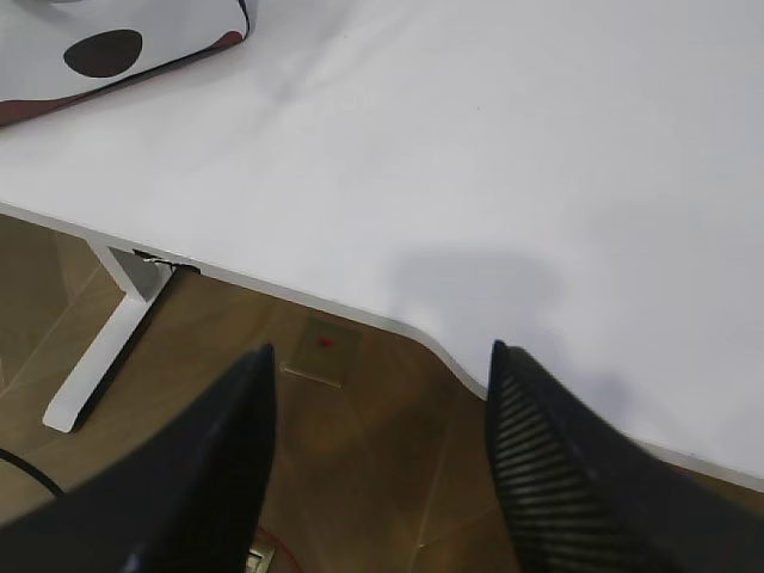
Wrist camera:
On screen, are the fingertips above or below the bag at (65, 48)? The fingertips appear below the bag at (65, 48) in the camera image.
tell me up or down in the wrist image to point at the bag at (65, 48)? As shown by the wrist cam, the gripper reaches the bag in aim by moving up.
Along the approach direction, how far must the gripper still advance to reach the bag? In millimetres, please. Looking down the gripper's axis, the fingertips are behind the bag by 361 millimeters.
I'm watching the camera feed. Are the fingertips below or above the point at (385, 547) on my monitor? In the shot, the fingertips are above the point at (385, 547).
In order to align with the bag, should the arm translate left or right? The side of the gripper that the bag is on is the left.
